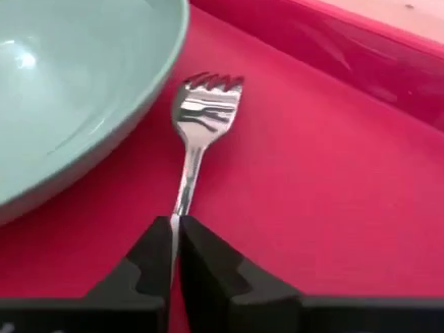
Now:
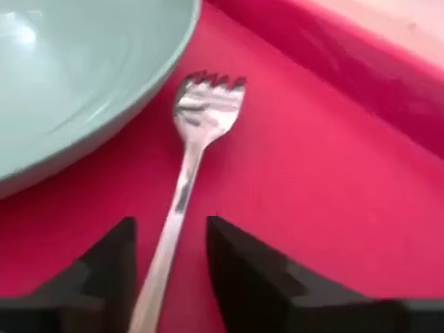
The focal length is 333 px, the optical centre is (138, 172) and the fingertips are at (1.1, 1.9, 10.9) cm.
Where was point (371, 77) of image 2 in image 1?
[375, 64]
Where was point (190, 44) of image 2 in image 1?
[183, 49]
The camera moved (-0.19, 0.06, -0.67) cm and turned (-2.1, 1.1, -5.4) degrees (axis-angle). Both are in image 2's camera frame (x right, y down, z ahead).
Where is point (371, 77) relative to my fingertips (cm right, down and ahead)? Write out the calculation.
Same point in image 1: (375, 64)
Lens distortion: small
With the camera's turn undone = (375, 64) rotated by (2.1, -1.1, 5.4) degrees = (378, 75)
Disparity in x = 378 - 371 = 7 px, too small to triangulate
Depth by eye ≈ 14.5 cm
Right of the camera ≈ 10.3 cm
Down from the camera ≈ -4.2 cm
Offset = (right, down, depth) - fingertips = (10.3, -4.2, 14.5) - (1.1, 1.9, 10.9) = (9.2, -6.1, 3.6) cm
Between the fingers? no
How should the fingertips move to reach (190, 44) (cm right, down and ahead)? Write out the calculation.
Same point in image 1: (183, 49)
Lens distortion: small
With the camera's turn undone = (183, 49) rotated by (2.1, -1.1, 5.4) degrees = (189, 40)
Disparity in y = 40 - 44 = -4 px, too small to triangulate
Depth by eye ≈ 18.1 cm
Right of the camera = (x - centre x) × depth / focal length = (190 - 138) × 18.1 / 333 = 2.8 cm
Down from the camera = (y - centre y) × depth / focal length = (44 - 172) × 18.1 / 333 = -7.0 cm
Offset = (right, down, depth) - fingertips = (2.8, -7.0, 18.1) - (1.1, 1.9, 10.9) = (1.7, -8.9, 7.2) cm
Between the fingers? no
